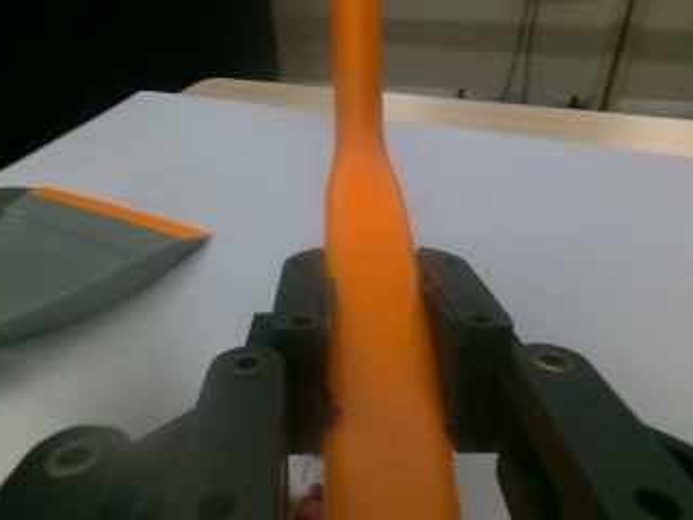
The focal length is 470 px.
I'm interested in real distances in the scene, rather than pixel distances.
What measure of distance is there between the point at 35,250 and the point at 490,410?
318 mm

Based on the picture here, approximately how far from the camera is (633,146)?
0.361m

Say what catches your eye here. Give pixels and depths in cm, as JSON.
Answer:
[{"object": "brush handle", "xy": [373, 269], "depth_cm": 9.3}, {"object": "dustpan", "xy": [9, 269], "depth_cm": 28.6}]

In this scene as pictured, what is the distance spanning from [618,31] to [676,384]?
1283mm

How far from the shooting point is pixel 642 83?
1.227 metres

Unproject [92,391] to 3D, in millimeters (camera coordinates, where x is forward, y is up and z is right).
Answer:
(214, -61, -119)

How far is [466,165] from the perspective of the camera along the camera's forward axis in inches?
12.86

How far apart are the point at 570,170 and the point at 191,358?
259 mm

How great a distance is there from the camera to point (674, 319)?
213 millimetres

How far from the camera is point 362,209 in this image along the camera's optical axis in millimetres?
97

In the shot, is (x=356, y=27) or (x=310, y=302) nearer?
(x=310, y=302)

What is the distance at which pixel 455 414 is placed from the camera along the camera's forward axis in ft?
0.262

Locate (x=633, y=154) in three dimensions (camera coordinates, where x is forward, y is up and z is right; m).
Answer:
(0.315, 0.069, 0.189)

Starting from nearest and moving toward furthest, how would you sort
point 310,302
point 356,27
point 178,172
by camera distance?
point 310,302 → point 356,27 → point 178,172

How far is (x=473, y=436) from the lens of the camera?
0.080 m

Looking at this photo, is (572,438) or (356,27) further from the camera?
(356,27)

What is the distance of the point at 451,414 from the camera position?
3.17 inches

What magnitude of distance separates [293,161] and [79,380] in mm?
212
